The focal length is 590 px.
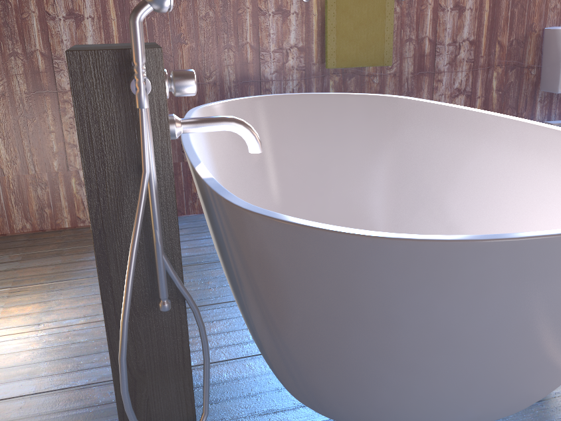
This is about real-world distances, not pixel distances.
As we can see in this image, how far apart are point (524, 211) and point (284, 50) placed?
1.61 m

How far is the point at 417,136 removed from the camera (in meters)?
2.52

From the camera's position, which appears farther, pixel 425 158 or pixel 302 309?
pixel 425 158

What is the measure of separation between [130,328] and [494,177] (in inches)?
54.4

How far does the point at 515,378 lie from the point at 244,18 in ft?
7.49

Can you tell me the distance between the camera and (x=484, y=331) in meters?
1.11

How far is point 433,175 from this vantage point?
2.42 m

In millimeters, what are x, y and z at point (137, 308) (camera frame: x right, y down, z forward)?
(-337, 230, 1389)

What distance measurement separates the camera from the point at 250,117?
272 centimetres

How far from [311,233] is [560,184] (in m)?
1.11

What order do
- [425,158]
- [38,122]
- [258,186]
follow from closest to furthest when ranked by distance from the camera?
1. [425,158]
2. [258,186]
3. [38,122]

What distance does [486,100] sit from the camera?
345cm

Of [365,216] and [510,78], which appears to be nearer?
[365,216]

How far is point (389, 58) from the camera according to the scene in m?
3.13

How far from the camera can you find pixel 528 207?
76.0 inches

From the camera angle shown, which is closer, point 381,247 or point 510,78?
point 381,247

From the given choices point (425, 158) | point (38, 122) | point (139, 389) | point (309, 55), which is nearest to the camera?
point (139, 389)

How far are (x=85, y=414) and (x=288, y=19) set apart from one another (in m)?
2.17

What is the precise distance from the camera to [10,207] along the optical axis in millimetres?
2980

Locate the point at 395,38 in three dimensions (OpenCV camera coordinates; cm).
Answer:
(63, -93, 320)

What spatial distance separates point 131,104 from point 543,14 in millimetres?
2936

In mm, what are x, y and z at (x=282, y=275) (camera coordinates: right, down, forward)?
(3, 131, 1186)

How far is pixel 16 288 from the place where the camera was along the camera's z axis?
237 centimetres
